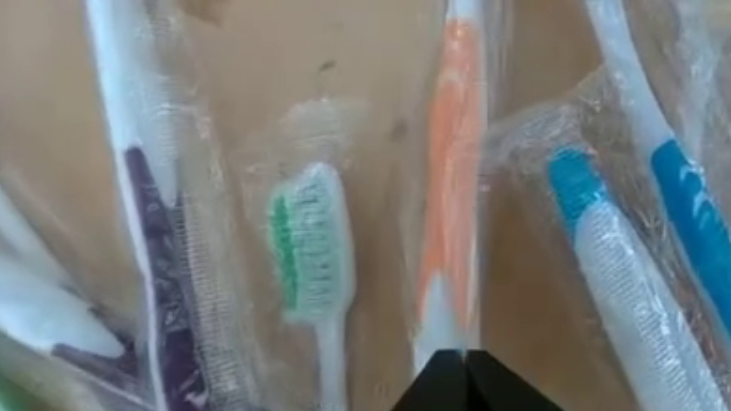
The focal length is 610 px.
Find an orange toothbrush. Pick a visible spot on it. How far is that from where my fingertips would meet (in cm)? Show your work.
Where the fingertips would meet: at (458, 371), depth ≈ 11.0 cm
Orange toothbrush: at (452, 186), depth ≈ 12.6 cm
Ahead = object depth − fingertip depth = 12.6 − 11.0 = 1.6 cm
Right of the fingertips ≈ 0.0 cm
Down from the fingertips ≈ -3.5 cm
Distance = √(ahead² + right² + down²) = √(1.6² + 0.0² + (-3.5)²) = 3.8 cm
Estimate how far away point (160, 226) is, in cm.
13.3
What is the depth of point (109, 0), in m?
0.129
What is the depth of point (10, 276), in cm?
13.7
